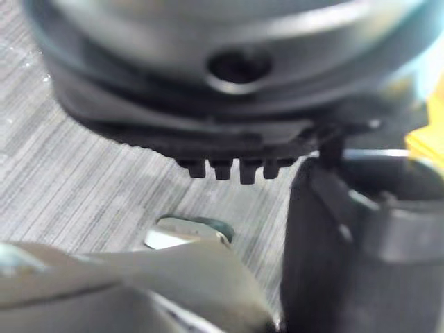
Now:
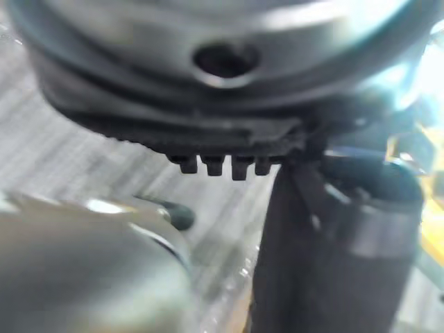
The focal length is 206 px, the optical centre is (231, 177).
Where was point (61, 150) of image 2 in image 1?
[93, 175]
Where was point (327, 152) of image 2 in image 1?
moved
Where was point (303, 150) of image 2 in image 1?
moved
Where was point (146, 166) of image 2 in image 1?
[176, 181]
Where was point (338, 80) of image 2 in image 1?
moved
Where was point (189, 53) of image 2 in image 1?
moved
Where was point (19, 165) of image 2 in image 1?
[57, 194]
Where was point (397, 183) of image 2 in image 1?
moved
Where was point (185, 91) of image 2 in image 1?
moved
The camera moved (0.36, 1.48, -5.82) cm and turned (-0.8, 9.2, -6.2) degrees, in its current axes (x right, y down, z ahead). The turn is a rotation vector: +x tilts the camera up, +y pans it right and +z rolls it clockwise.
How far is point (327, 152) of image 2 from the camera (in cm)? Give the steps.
Match in image 1: it moved, so can't triangulate
Depth: about 5.4 cm
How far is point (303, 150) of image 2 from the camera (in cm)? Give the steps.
Match in image 1: it moved, so can't triangulate
Depth: about 5.7 cm
